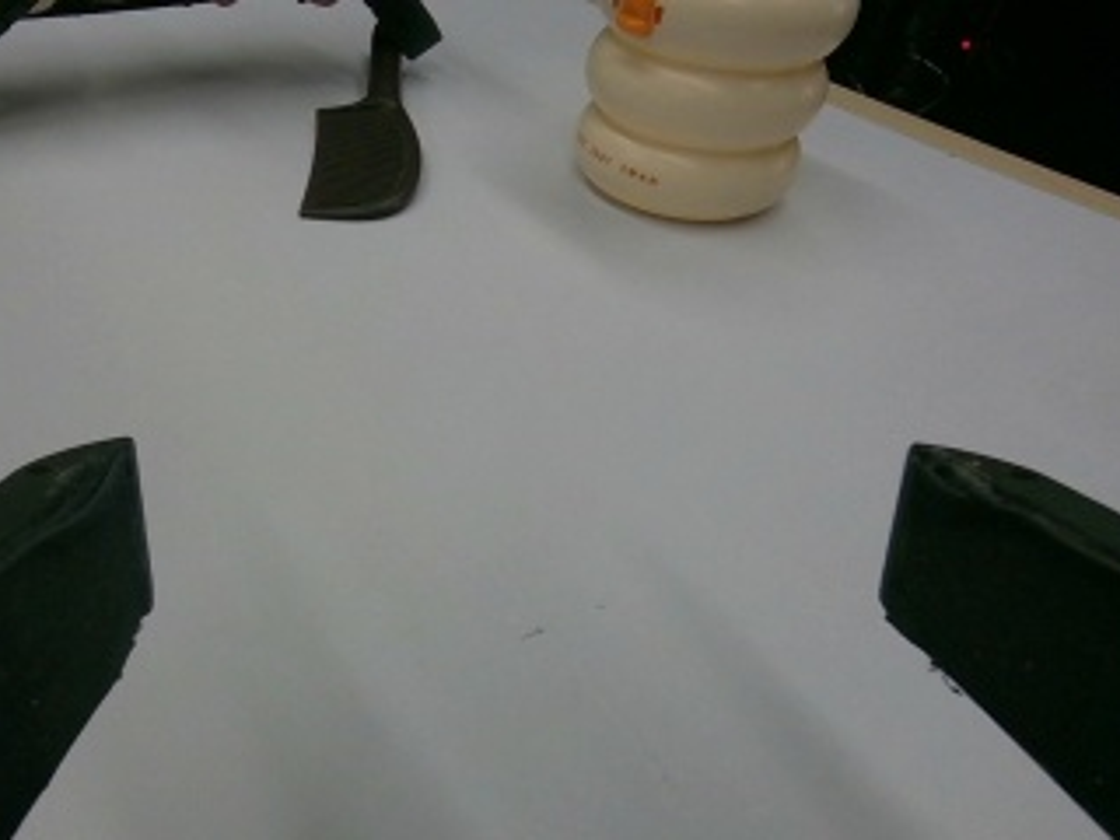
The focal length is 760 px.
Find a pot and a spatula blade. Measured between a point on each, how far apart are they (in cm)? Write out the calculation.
Pot: pixel (708, 106), depth ≈ 30.0 cm
Spatula blade: pixel (358, 159), depth ≈ 35.8 cm
Gap across the image ≈ 14.5 cm
Depth gap = 35.8 − 30.0 = 5.8 cm
Straight-line distance = √(gap across the image² + depth gap²) = √(14.5² + 5.8²) = 15.6 cm
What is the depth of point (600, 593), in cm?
19.2
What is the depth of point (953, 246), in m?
0.339
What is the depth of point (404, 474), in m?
0.219
